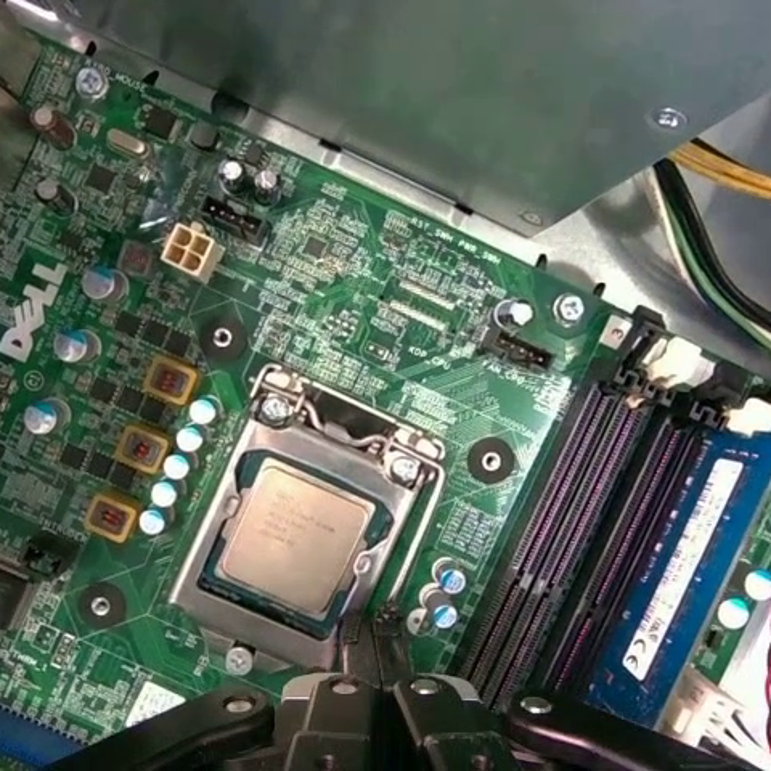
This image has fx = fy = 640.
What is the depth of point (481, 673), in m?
0.160
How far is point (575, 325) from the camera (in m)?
0.163
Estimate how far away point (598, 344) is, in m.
0.163
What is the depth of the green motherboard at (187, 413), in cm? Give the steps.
Actual span ≈ 15.9 cm
Endpoints: (43, 723), (305, 161)
Apparent span = √((305 - 43)² + (723 - 161)²) = 620 px
Depth = focal length · actual span / apparent span = 640 · 15.9 / 620 = 16.4 cm
